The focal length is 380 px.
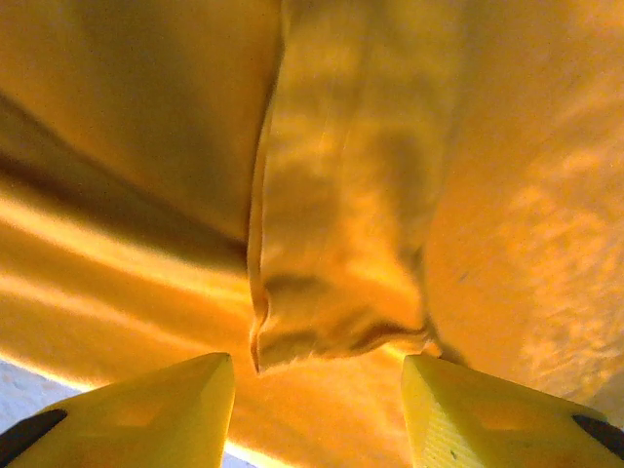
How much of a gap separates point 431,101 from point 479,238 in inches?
2.95

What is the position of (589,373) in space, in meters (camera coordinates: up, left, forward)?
(-0.110, -0.217, 0.294)

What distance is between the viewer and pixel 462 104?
11.2 cm

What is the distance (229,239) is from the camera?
0.365ft

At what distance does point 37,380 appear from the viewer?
123mm

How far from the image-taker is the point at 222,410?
86 millimetres

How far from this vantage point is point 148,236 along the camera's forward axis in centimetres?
10.1

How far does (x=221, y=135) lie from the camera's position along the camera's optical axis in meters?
0.10

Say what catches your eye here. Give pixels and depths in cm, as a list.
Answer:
- orange-yellow t-shirt (127,146): 8.9 cm

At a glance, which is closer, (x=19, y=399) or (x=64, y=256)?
(x=64, y=256)

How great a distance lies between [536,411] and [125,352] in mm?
114

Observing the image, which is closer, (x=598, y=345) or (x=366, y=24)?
(x=366, y=24)

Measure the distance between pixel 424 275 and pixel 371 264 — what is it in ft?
0.09

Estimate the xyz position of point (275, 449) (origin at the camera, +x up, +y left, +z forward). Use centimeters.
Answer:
(-10.6, 1.8, 18.5)

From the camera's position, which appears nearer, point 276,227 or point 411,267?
point 276,227

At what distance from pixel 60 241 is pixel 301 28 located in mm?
80

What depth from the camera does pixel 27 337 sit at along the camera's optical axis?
10.6 centimetres

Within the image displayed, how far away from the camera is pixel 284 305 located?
0.13m
